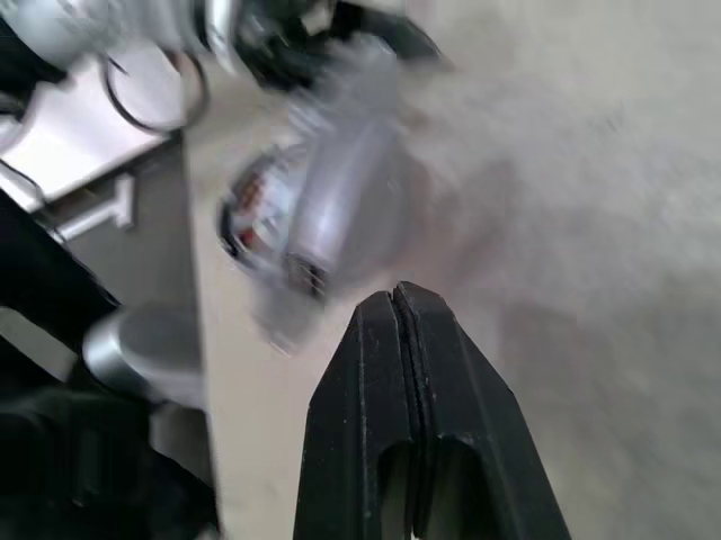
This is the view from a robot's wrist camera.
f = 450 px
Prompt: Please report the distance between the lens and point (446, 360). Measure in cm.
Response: 6.8

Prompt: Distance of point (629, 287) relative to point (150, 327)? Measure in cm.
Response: 40.8

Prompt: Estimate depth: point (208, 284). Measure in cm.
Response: 26.0

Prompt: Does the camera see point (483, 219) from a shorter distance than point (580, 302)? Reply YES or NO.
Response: NO

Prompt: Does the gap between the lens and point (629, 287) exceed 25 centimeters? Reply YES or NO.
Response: NO

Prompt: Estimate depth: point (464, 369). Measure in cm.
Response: 6.7

